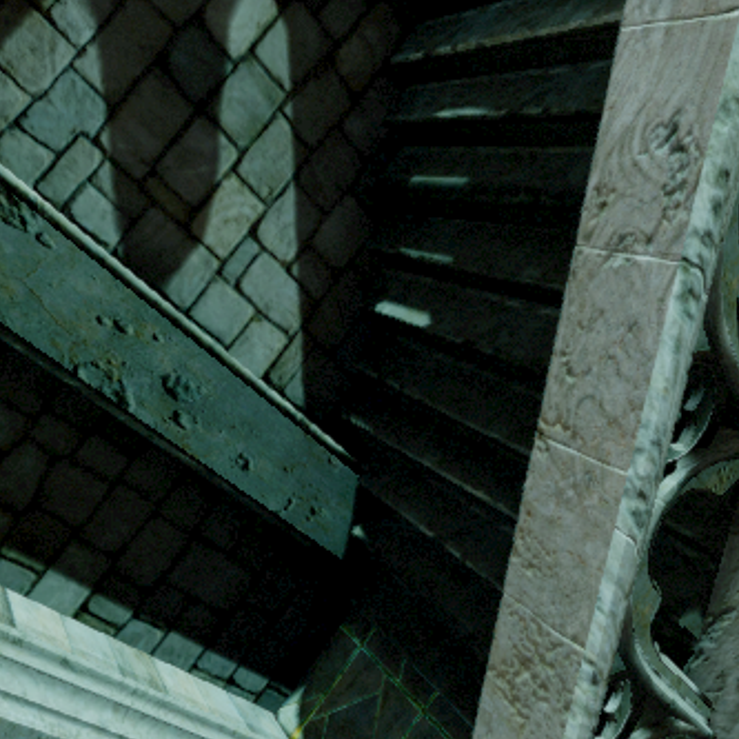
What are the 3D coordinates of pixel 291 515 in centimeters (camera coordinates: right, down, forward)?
(-53, 94, 453)

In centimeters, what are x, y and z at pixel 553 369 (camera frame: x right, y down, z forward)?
(54, 0, 222)

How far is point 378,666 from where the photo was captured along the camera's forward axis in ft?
15.2

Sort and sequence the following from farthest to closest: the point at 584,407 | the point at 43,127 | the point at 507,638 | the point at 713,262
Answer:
the point at 43,127
the point at 507,638
the point at 584,407
the point at 713,262

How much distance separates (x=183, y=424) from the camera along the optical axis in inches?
155

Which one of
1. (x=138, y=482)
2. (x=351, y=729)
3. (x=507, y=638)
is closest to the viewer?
(x=507, y=638)

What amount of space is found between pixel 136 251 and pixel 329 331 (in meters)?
1.37

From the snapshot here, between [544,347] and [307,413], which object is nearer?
[544,347]

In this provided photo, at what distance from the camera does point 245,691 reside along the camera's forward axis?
5.02 metres

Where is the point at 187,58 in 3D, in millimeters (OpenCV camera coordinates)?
(-977, -1639, 3646)

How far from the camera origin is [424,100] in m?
4.21

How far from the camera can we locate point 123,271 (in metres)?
3.49

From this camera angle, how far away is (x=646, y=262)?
1968 millimetres

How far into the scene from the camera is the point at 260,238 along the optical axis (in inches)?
164

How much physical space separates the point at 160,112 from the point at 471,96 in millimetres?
1663

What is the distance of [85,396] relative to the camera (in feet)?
11.7

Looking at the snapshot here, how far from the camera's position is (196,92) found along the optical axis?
3723mm

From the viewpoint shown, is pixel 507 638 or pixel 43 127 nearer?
pixel 507 638

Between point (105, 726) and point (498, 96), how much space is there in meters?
3.78

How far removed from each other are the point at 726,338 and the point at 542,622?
1.02 m

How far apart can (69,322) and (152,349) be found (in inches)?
18.1

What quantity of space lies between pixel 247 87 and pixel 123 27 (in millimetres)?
729

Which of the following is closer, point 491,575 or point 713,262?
point 713,262
